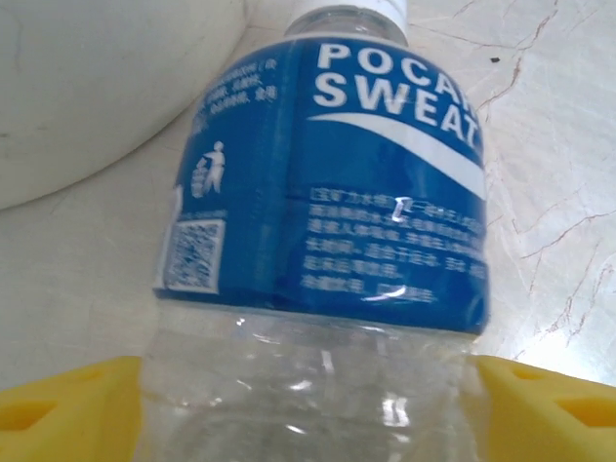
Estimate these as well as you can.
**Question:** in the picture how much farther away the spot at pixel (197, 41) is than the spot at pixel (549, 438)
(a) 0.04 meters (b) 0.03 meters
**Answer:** (a)

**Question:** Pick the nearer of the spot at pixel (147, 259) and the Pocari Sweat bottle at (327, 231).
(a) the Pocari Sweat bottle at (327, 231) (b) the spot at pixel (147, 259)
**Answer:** (a)

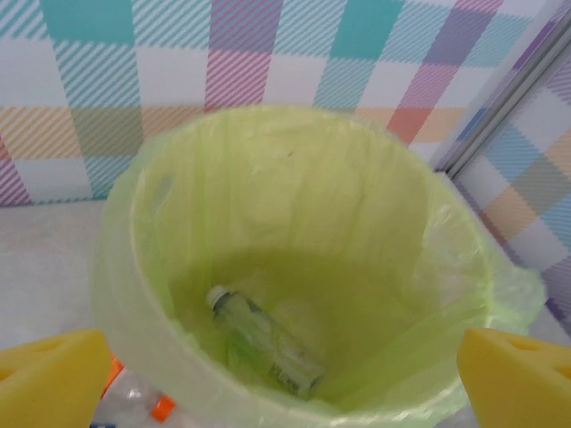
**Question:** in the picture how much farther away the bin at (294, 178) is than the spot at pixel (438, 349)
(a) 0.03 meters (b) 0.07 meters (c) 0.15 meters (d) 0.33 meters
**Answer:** (c)

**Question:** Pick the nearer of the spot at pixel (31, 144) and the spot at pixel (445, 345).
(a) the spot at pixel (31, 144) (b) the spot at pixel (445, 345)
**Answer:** (b)

